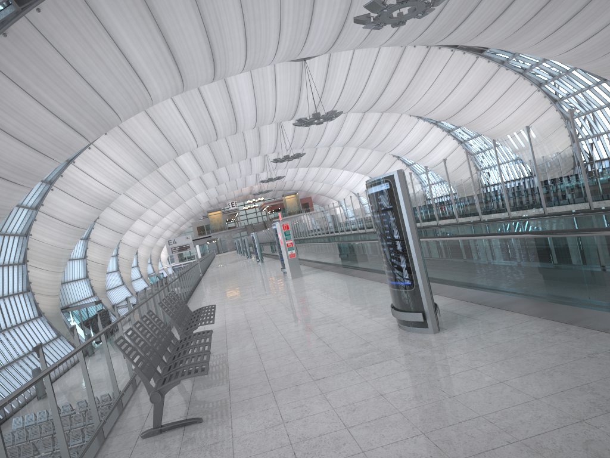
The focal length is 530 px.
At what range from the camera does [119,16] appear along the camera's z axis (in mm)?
23032

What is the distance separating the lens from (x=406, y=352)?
5445 mm

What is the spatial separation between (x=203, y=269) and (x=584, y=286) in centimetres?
3315

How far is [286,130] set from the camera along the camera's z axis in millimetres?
62354

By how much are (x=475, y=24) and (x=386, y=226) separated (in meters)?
29.8

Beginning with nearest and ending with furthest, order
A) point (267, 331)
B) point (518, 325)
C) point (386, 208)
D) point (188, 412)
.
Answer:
1. point (188, 412)
2. point (518, 325)
3. point (386, 208)
4. point (267, 331)

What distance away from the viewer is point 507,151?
8.39 meters

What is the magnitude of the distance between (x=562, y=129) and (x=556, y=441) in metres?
5.18

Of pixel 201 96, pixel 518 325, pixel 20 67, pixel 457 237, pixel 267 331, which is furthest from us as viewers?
pixel 201 96

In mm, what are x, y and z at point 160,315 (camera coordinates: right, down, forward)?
(-2935, 1761, 10733)

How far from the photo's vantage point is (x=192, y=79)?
29926 millimetres

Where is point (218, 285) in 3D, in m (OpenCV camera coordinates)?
(-3.46, 2.26, 21.21)

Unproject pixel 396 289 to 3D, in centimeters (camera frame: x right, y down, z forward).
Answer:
(110, 72, 633)

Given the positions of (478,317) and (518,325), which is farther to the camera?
(478,317)

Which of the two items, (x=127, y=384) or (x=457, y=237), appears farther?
(x=457, y=237)

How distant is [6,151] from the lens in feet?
82.2

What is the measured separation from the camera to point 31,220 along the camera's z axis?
40340mm

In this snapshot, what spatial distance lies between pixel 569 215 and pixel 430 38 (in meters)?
29.9

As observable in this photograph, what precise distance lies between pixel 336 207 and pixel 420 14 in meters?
9.26

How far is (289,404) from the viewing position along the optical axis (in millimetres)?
4648

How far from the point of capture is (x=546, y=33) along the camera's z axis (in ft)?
107

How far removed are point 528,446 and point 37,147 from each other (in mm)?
28002
